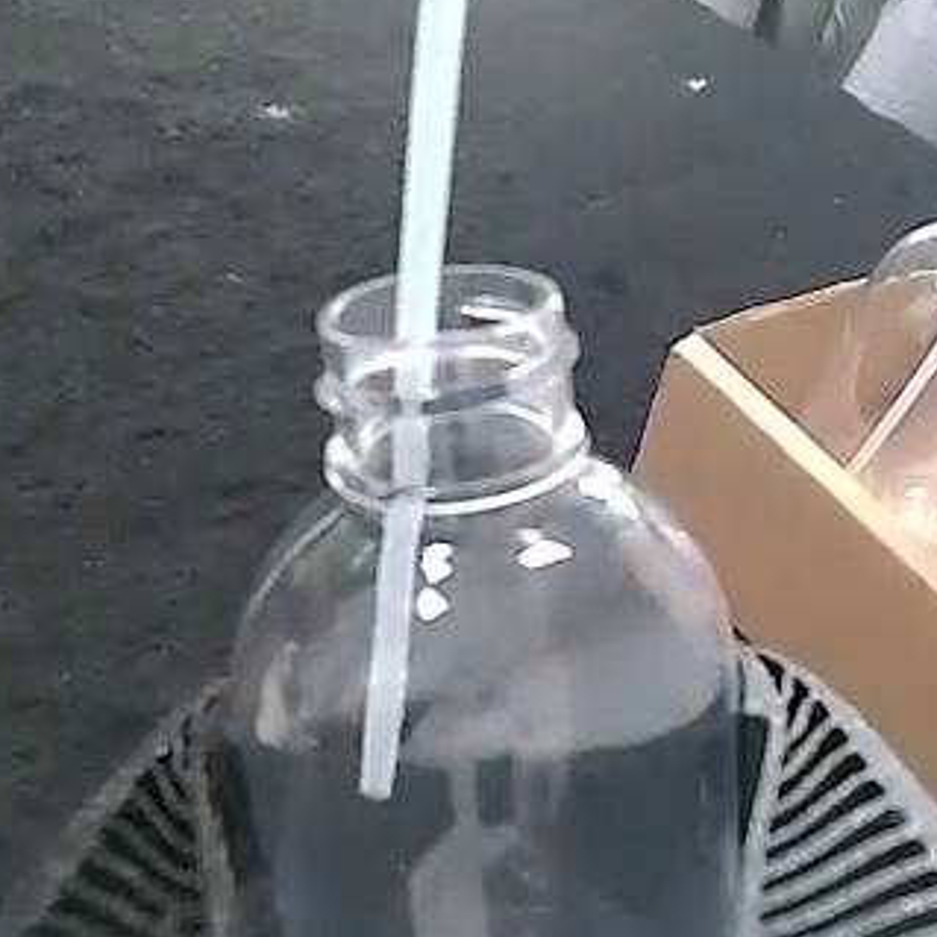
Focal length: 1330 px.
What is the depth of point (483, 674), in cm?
11.1
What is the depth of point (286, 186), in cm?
37.9
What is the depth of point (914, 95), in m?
0.670
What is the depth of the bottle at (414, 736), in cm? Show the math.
Physical size ~ 4.5 cm
Endpoints: (230, 741), (735, 730)
Apparent size = sqrt((735 - 230)**2 + (741 - 730)**2) = 505 px
Distance = focal length * physical size / apparent size = 1330 * 4.5 / 505 = 11.9 cm
